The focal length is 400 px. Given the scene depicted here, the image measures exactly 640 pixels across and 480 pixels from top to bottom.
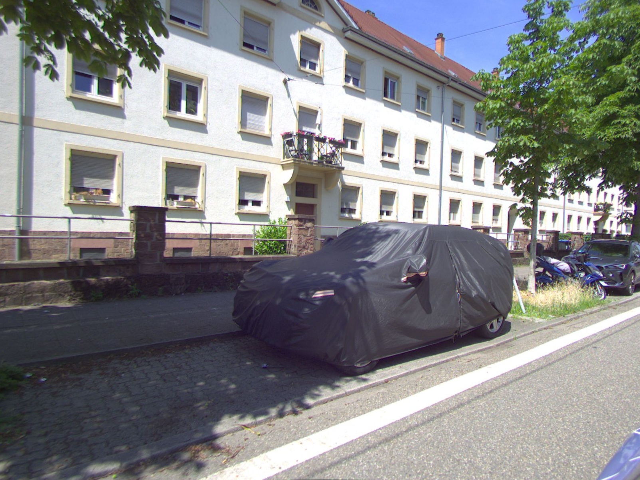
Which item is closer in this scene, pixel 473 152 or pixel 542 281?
pixel 542 281

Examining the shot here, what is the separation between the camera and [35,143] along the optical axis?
36.9ft

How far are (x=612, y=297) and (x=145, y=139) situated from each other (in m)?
14.3

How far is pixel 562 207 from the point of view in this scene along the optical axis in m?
35.6

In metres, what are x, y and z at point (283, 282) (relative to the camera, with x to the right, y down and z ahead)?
(-0.40, 0.44, 4.32)

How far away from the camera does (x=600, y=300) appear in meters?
9.34

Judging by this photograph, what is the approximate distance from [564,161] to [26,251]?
18.7 m

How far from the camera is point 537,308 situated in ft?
26.0

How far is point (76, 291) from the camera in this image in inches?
266

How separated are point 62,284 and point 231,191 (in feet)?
29.0

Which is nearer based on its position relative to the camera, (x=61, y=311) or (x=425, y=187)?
(x=61, y=311)

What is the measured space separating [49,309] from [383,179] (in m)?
16.5

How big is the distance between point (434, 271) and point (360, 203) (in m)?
14.7

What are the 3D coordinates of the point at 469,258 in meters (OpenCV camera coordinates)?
(2.12, 0.25, 5.61)

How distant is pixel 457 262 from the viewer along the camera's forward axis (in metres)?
5.36

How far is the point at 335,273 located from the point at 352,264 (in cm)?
39

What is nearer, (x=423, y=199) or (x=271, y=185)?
(x=271, y=185)

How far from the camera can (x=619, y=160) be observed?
552 inches

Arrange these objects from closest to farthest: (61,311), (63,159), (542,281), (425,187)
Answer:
(61,311) < (542,281) < (63,159) < (425,187)

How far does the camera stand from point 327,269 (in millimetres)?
4476

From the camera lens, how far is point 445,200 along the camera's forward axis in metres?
23.9

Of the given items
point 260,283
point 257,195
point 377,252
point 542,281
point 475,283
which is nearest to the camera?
point 260,283

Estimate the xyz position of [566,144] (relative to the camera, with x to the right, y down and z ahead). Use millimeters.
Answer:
(5807, -2162, 9234)
